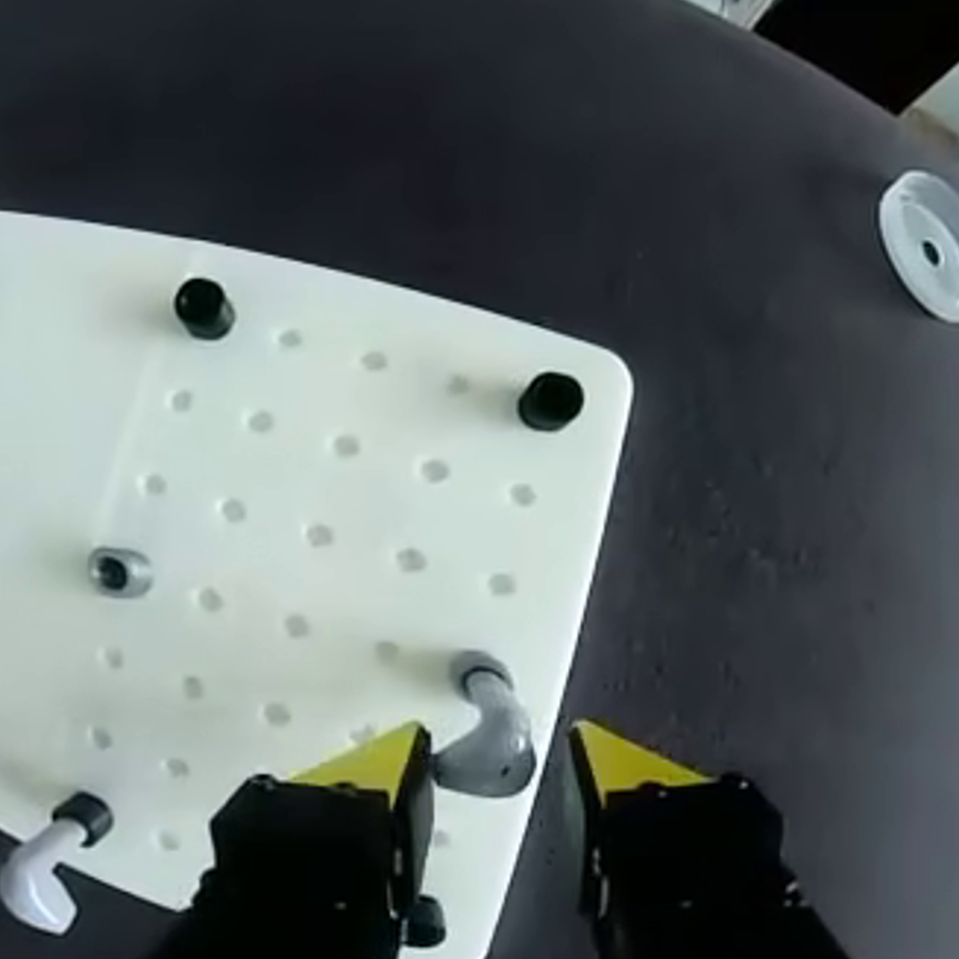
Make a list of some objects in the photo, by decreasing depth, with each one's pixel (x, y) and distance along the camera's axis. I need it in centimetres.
1. black cylindrical cap: [552, 400], 12.8 cm
2. black cylindrical cap: [203, 306], 11.6 cm
3. black cylindrical cap: [89, 810], 10.2 cm
4. gray pipe elbow: [494, 758], 9.6 cm

